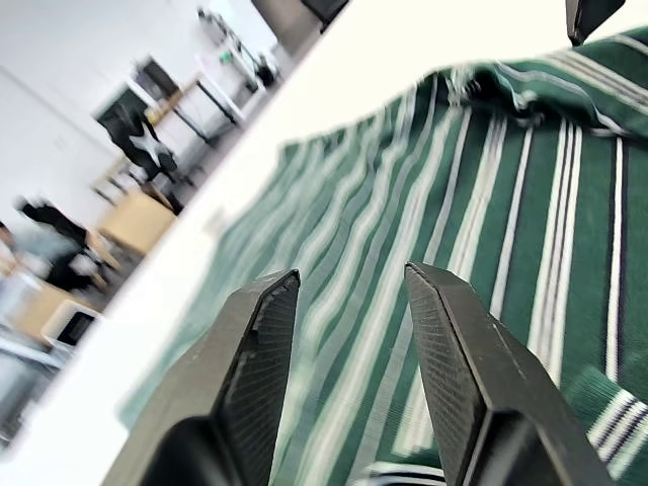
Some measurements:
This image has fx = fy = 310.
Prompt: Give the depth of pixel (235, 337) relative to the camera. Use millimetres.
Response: 63 mm

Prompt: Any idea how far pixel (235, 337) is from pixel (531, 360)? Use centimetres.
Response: 5.8 cm

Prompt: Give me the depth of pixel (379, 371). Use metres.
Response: 0.152 m

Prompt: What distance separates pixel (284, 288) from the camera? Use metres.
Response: 0.084 m

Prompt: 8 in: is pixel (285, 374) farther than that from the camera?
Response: No

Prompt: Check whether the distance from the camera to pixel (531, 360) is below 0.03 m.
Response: No

